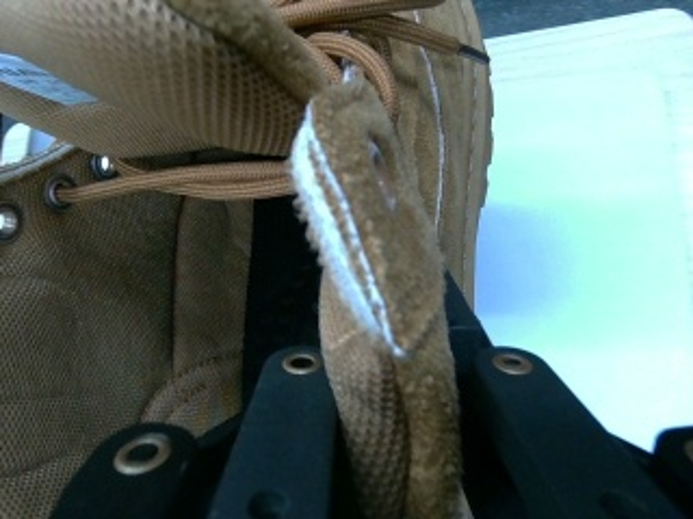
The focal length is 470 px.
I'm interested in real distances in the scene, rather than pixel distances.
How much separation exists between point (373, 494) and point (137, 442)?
32mm

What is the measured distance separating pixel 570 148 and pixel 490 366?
0.37 m

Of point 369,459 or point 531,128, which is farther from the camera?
point 531,128

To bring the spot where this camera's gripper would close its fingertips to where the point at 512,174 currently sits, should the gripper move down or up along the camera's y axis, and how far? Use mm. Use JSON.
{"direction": "up", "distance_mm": 79}

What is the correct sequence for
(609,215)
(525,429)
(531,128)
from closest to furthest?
(525,429) < (609,215) < (531,128)

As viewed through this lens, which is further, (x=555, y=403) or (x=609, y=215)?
(x=609, y=215)

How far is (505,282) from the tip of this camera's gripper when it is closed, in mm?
298

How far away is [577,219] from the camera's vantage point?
37.7 centimetres

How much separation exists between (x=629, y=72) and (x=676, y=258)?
0.16 m

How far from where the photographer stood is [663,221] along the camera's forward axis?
36.0 cm

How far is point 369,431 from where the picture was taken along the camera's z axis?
0.207ft

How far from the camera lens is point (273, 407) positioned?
0.216 feet

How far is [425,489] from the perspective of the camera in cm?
6.3

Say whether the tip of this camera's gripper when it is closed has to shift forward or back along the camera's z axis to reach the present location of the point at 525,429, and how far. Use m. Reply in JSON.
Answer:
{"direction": "back", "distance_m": 0.052}

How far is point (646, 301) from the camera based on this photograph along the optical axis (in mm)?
353

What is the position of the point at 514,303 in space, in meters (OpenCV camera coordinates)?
(0.134, 0.036, 0.379)

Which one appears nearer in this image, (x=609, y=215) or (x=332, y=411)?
(x=332, y=411)

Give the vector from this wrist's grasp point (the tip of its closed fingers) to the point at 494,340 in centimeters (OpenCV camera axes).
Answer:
(11.2, 5.9, 26.6)

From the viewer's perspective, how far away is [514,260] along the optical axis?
0.39m

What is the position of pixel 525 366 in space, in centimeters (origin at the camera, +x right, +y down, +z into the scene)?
(2.8, 1.7, 7.5)

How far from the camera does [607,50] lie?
0.40 meters

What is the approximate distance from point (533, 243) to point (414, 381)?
1.158 feet

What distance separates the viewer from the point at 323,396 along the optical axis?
2.71 inches

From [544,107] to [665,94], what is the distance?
92mm

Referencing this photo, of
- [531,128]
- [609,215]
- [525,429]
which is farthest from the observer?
[531,128]

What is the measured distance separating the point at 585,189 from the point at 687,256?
0.09 meters

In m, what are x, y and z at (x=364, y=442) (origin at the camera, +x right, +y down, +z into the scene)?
(0.002, 0.025, 0.063)
